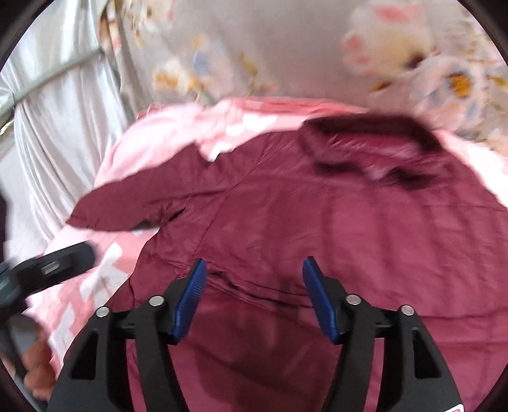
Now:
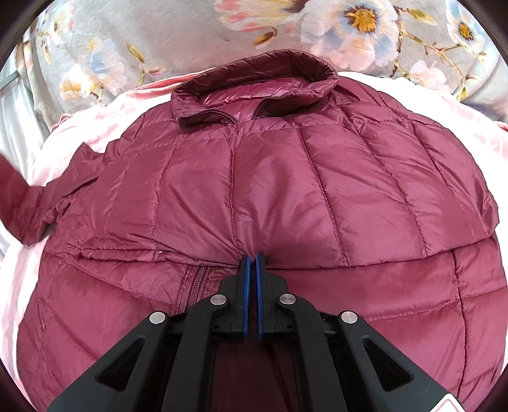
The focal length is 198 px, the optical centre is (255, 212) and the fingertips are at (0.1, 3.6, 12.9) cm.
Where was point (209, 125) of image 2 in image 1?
[343, 172]
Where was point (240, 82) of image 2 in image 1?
[364, 131]
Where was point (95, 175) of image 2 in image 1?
[215, 187]
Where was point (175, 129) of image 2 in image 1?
[309, 164]
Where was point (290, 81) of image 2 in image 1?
[408, 144]
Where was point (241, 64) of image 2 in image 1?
[371, 117]
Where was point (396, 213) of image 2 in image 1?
[474, 283]
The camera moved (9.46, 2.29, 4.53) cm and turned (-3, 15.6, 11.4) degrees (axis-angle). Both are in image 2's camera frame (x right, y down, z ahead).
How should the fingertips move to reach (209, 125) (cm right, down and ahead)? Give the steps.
Same point in image 1: (343, 172)
Lens distortion: too large to triangulate
Estimated depth ≈ 22.1 cm
Right of the camera ≈ -5.7 cm
Down from the camera ≈ -10.7 cm
From the fingertips = (right, down, depth) − fingertips = (-5.7, -10.7, 22.1) − (0.1, 3.6, 12.9) = (-5.8, -14.3, 9.2) cm
Would closing now pinch that exact spot? no
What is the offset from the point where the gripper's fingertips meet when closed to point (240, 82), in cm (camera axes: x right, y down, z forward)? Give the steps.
Same point in image 1: (364, 131)
Lens distortion: too large to triangulate
Estimated depth ≈ 24.6 cm
Right of the camera ≈ -2.3 cm
Down from the camera ≈ -19.4 cm
From the fingertips = (right, down, depth) − fingertips = (-2.3, -19.4, 24.6) − (0.1, 3.6, 12.9) = (-2.4, -23.0, 11.7) cm
Would closing now pinch that exact spot? no
